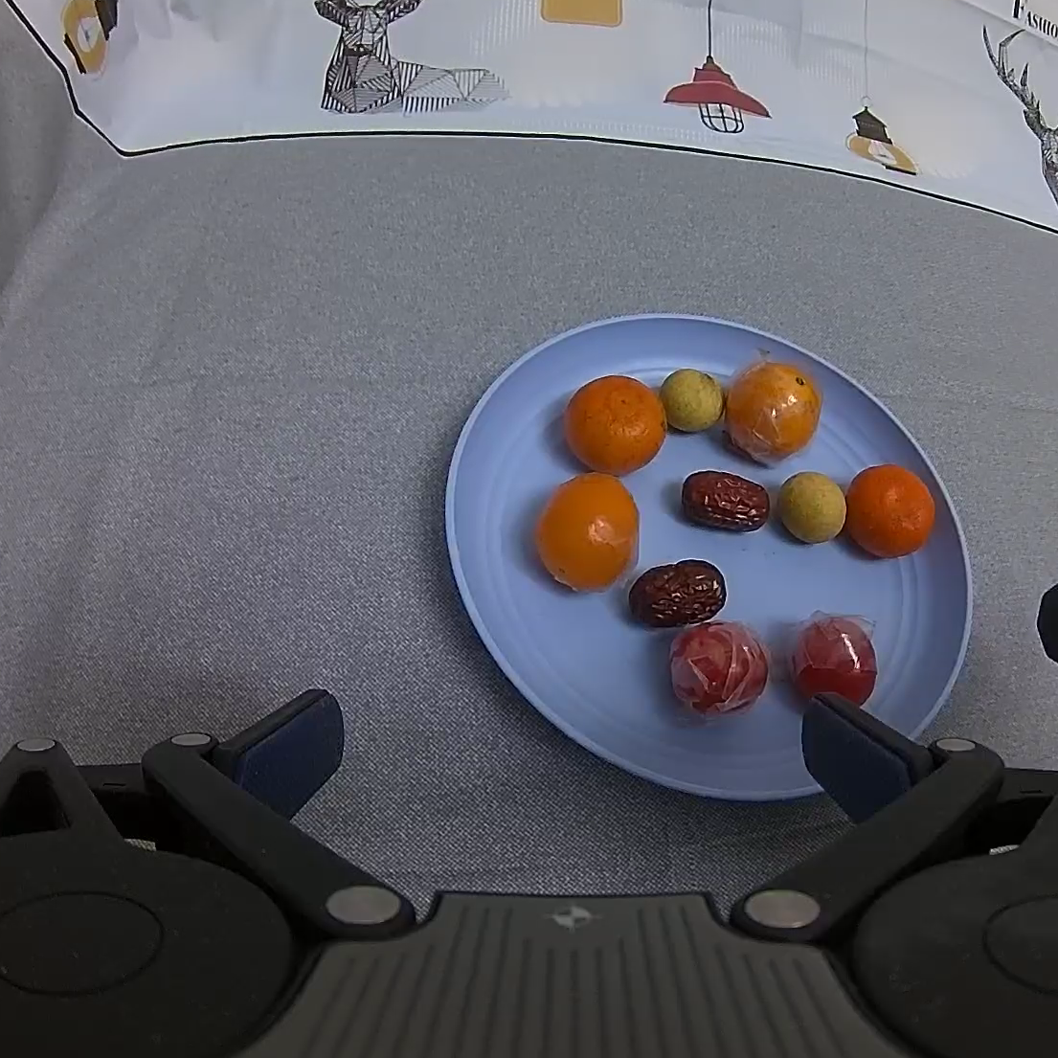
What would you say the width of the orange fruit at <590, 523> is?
The orange fruit at <590, 523> is approximately 1.3 in in width.
